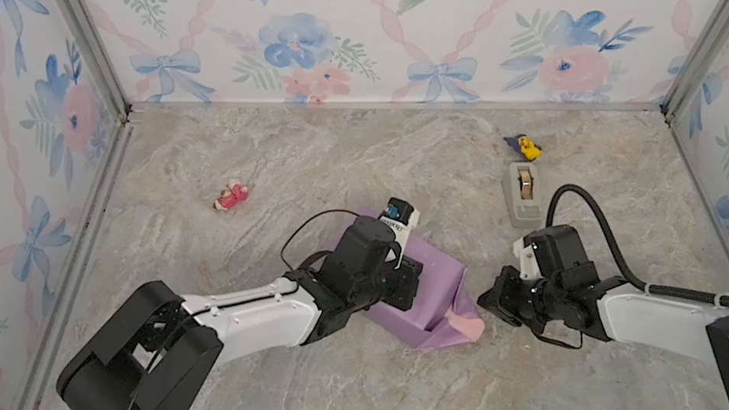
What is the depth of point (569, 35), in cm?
115.5
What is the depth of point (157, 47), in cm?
116.5
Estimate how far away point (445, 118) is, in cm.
123.5
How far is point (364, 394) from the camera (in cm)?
86.2
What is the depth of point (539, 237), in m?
0.782
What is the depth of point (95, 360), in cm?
47.8
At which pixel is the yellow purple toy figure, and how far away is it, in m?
(530, 150), 1.145 m
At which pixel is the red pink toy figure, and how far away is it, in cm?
(235, 193), 106.6 cm
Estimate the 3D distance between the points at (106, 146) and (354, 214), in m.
0.711
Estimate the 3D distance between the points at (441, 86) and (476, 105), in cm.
9.5
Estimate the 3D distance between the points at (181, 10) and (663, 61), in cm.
99.0
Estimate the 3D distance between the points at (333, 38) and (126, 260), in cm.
57.3
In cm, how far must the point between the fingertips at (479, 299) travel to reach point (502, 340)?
7.2
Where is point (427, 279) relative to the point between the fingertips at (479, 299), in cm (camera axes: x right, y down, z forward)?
-9.1, -4.3, -4.3
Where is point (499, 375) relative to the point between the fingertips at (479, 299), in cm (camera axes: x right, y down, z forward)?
1.7, 10.1, -6.3
